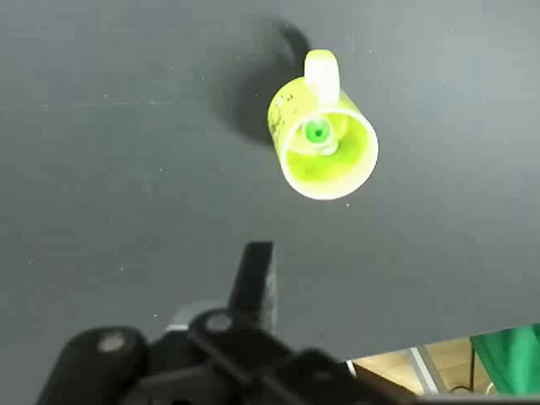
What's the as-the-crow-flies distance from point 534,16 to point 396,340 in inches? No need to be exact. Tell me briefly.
Around 17 inches.
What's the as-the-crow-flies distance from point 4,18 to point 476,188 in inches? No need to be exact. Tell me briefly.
Around 20 inches.
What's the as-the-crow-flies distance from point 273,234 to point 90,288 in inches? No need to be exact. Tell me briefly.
Around 8 inches.
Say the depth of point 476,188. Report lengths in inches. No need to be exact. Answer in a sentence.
Point 476,188 sits about 26 inches away.
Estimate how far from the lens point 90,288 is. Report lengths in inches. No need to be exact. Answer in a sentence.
It's 26 inches away.
